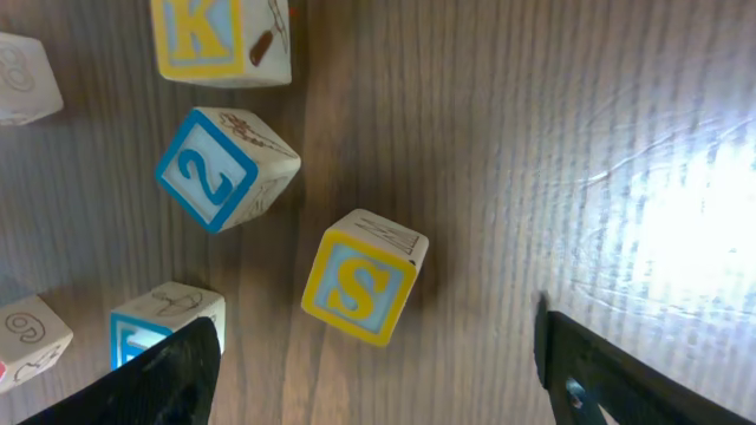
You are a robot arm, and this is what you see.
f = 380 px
**In a Cartesian frame with y pointing up over the image, would subtracting the y of the white-faced cube at (30,93) from the y of the patterned cube at (229,164) give a positive or negative number?**
negative

**Suppose a robot drags the patterned cube at (229,164) a little to the left. Relative to the image, is that toward the centre or away from the centre?**
away from the centre

**Looking from the bottom of the picture upward, is the patterned cube at (229,164) seen later than the white-faced cube at (30,93)?**
no

**If a pan meant to centre the patterned cube at (229,164) went the right way but far too far, which edge of the view would the patterned cube at (229,164) drift toward, right or left?**
right

